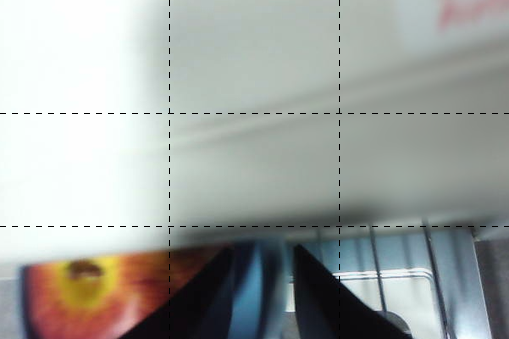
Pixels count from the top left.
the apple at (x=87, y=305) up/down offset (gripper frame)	down by 21 millimeters
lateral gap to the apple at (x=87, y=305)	left by 62 millimeters
